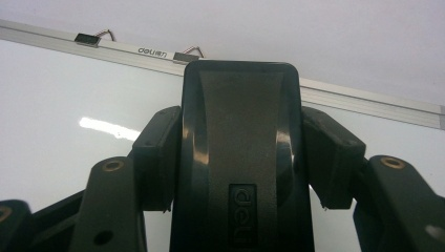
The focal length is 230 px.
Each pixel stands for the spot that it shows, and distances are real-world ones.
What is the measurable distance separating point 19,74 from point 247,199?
19.4cm

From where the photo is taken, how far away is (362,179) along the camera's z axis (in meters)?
0.068

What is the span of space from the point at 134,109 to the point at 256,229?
4.71 inches

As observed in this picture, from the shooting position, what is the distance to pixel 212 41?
18.8 centimetres

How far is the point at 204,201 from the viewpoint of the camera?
77 mm

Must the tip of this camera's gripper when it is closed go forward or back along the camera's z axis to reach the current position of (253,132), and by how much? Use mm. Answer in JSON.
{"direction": "back", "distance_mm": 26}

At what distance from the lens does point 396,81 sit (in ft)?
0.569

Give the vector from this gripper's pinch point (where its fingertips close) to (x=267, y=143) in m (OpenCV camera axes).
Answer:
(0.008, 0.000, -0.027)

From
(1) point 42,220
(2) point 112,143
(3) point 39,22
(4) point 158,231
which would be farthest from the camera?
(3) point 39,22

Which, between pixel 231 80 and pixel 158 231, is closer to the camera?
pixel 231 80

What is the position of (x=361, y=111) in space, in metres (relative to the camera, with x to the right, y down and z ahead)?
(0.096, -0.010, 0.155)

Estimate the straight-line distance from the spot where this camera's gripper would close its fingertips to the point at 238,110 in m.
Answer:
0.026

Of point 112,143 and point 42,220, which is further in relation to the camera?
point 112,143

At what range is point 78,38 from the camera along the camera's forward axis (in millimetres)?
173

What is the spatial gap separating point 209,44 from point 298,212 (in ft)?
0.491

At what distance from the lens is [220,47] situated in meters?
0.185

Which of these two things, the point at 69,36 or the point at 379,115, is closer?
the point at 379,115

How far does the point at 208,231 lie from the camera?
0.074m

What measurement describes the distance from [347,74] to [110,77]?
179 millimetres

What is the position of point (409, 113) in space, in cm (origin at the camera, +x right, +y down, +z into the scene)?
(12.7, -0.9, 15.3)

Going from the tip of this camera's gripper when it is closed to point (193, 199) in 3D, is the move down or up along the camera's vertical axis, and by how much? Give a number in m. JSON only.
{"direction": "down", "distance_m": 0.019}

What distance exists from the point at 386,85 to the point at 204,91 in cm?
15.4

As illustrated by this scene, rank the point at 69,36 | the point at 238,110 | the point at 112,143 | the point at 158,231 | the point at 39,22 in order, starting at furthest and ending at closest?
the point at 39,22, the point at 69,36, the point at 112,143, the point at 158,231, the point at 238,110

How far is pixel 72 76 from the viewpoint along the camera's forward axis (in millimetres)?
167

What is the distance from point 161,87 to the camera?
16.3cm

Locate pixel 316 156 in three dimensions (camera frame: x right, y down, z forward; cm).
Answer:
(3.4, 1.1, 8.2)
